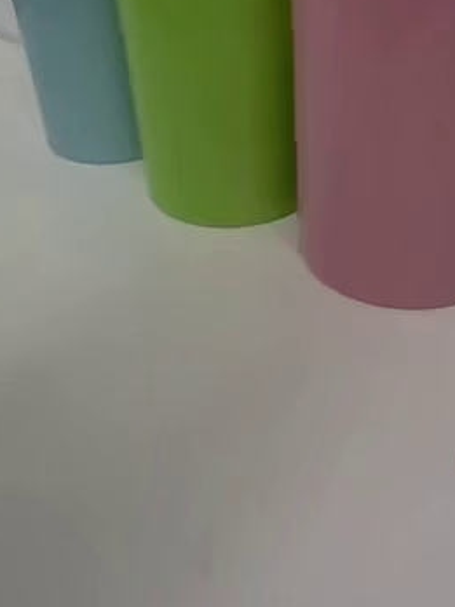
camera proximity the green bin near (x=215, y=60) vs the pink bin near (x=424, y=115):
the pink bin
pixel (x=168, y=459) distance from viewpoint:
38 centimetres
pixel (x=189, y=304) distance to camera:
48 centimetres
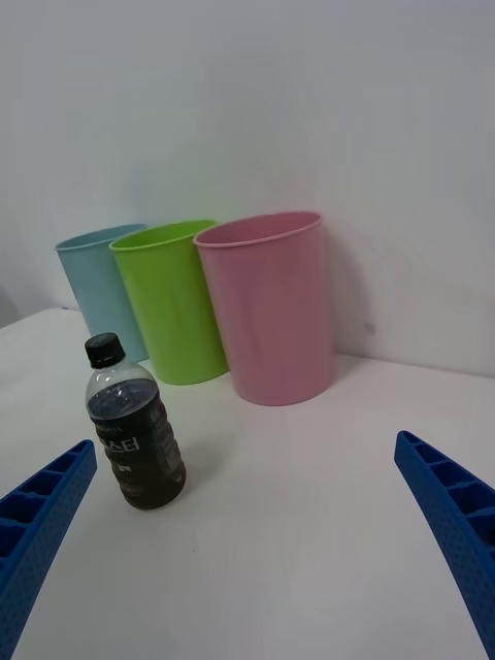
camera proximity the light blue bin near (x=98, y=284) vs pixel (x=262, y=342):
pixel (x=262, y=342)
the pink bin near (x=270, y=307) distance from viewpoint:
48 centimetres
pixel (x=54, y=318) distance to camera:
108 centimetres
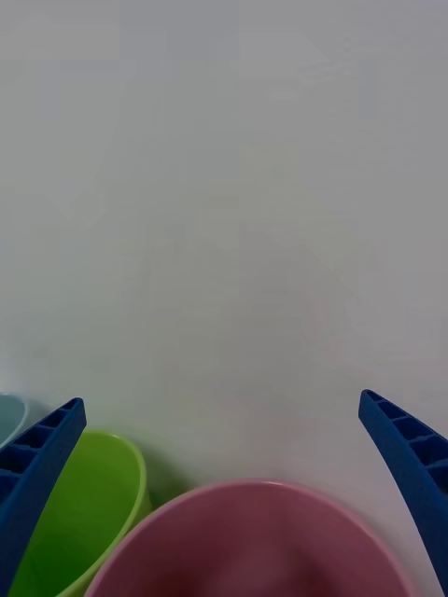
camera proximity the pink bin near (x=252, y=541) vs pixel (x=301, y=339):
pixel (x=301, y=339)
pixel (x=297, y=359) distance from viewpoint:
22 centimetres
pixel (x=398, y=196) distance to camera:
16 centimetres
